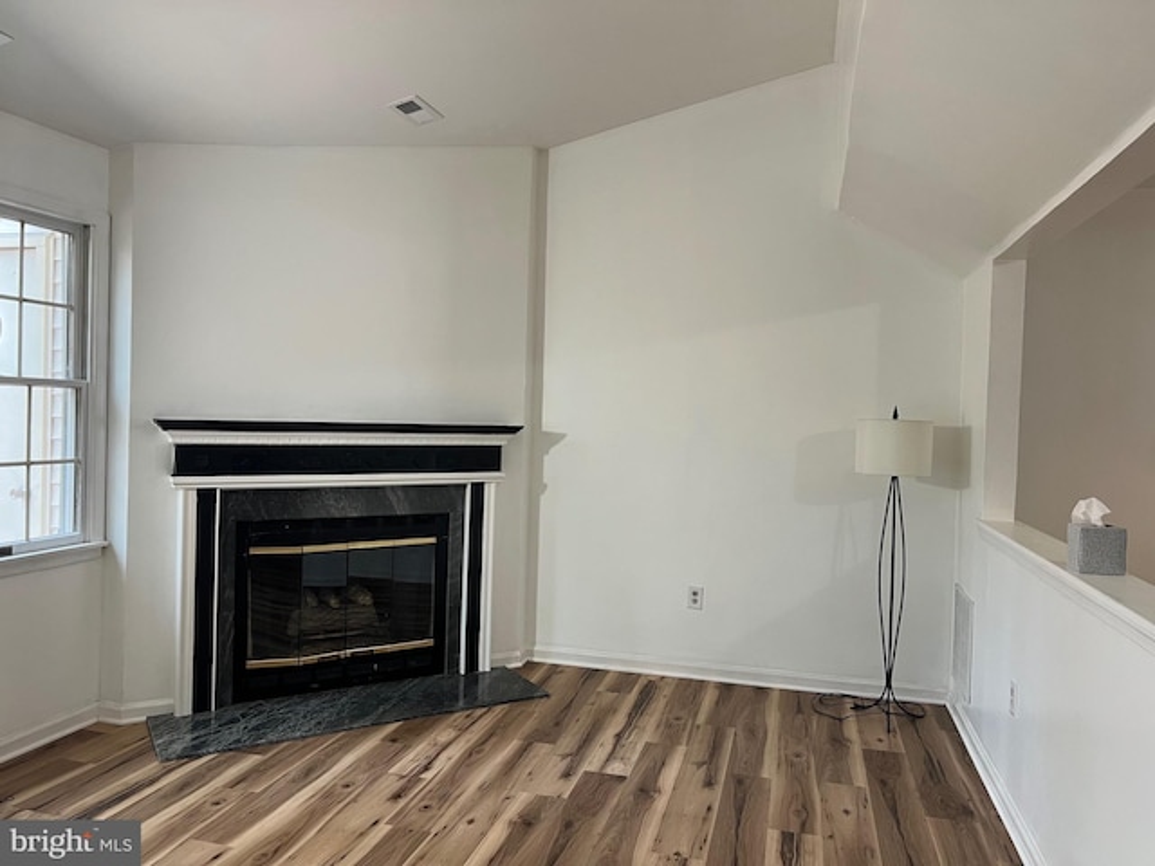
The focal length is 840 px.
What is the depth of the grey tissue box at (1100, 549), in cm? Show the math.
Opposite edges: (1067, 549), (1126, 549)
Real size ≈ 16.5 cm
Apparent size = 1126 - 1067 = 59 px
Distance = focal length × real size / apparent size = 840 × 16.5 / 59 = 234.9 cm
